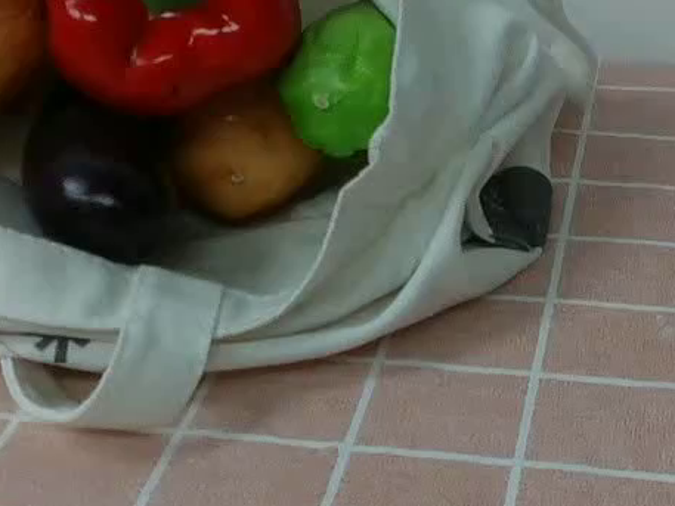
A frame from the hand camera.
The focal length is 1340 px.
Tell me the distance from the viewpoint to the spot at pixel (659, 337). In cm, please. 41.7 cm
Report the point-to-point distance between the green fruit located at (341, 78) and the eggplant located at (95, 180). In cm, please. 8.5 cm
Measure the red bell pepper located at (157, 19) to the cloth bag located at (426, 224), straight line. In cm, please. 10.2 cm
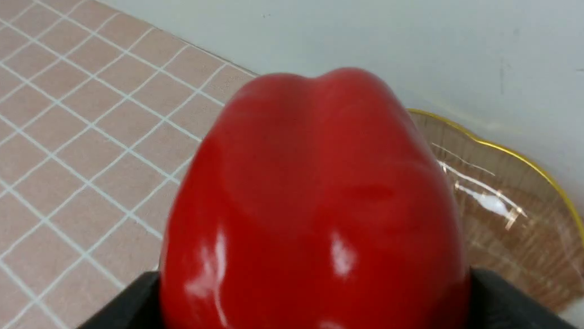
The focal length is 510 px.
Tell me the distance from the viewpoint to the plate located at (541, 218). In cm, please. 31.6 cm
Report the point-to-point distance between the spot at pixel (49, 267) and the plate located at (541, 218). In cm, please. 31.1 cm
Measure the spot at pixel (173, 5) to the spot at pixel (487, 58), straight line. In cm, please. 27.6 cm
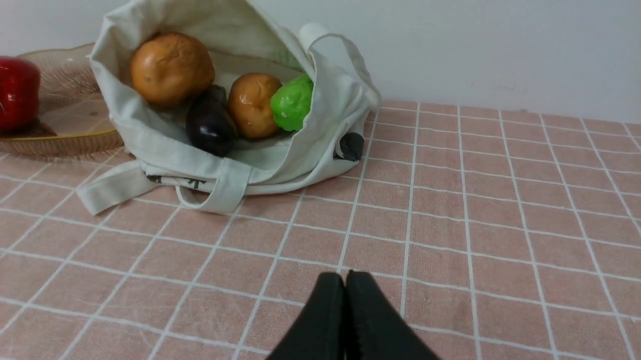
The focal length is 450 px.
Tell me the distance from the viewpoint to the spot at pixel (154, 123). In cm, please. 39.8 cm
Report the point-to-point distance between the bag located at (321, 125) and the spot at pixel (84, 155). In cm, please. 23.5 cm
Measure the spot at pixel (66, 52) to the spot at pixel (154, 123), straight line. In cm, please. 21.2 cm
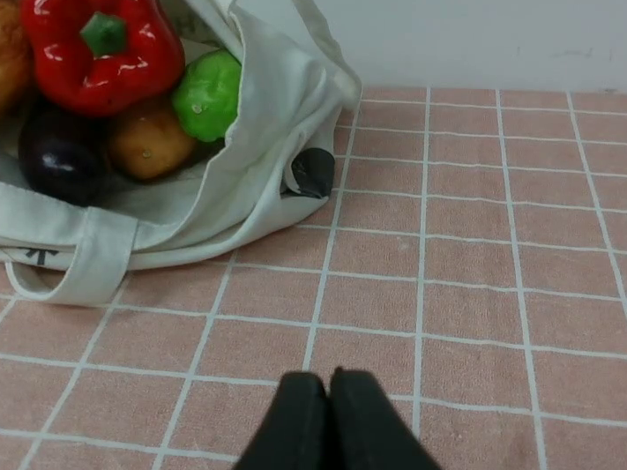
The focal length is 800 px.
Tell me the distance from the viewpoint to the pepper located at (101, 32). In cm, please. 39.4 cm
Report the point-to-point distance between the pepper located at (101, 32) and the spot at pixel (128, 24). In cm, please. 1.4 cm
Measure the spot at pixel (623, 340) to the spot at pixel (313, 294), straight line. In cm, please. 14.6 cm
